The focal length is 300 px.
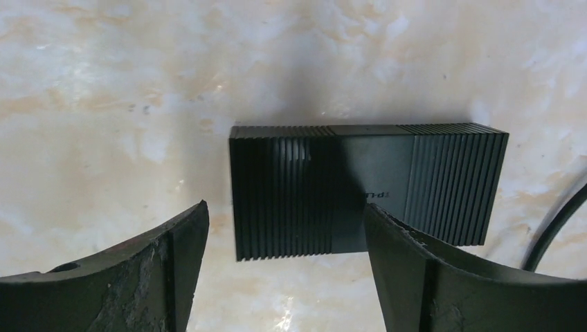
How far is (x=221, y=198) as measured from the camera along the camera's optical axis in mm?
171

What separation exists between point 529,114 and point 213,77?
184 millimetres

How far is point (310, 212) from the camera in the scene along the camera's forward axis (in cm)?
15.1

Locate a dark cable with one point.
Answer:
(554, 228)

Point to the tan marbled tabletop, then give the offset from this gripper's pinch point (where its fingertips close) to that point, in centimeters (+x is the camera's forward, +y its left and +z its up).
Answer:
(103,83), offset (-0.3, 9.0, 6.2)

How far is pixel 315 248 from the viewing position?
158 mm

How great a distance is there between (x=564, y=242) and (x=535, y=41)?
5.69 inches

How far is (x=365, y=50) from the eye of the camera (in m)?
0.155

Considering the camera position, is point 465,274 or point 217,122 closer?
point 465,274

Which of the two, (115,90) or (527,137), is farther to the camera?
(527,137)

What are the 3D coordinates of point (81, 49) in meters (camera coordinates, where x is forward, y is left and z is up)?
(0.140, 0.101, 0.056)

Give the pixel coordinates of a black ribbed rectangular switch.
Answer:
[367,187]

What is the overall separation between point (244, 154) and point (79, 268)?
7.8 cm

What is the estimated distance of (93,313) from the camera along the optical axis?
0.202 feet

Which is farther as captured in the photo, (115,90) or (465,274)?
(115,90)

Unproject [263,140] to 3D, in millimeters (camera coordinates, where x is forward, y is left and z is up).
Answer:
(136, 14, 13)

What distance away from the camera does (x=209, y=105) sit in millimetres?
155

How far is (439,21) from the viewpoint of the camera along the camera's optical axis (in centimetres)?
15.5

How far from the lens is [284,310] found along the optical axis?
201mm

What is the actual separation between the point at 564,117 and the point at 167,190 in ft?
0.787
